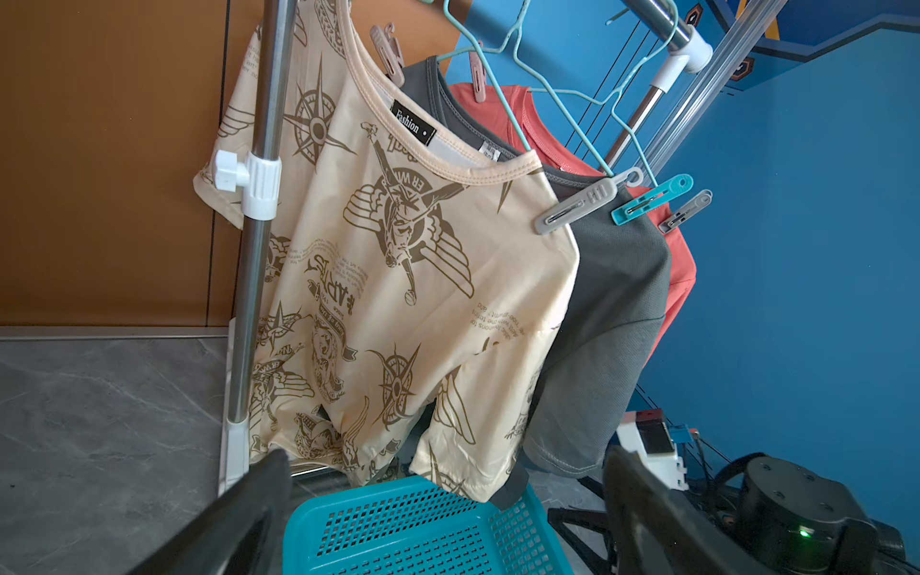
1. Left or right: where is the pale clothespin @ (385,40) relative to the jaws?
Left, I think.
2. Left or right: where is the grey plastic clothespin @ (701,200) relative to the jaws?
Right, I think.
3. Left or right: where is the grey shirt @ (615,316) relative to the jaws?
Right, I think.
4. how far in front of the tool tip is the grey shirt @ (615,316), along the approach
20.4 cm ahead.
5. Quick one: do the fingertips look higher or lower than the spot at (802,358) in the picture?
The fingertips are lower in the picture.
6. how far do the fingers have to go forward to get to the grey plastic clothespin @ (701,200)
About 28.1 cm, forward only.
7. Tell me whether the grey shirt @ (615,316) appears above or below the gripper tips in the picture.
The grey shirt @ (615,316) appears above the gripper tips in the picture.
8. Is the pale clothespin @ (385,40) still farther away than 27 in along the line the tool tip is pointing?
no
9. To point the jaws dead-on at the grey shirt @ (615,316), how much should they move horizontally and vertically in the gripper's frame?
You'd move 16.1 cm to the right and 8.2 cm down.
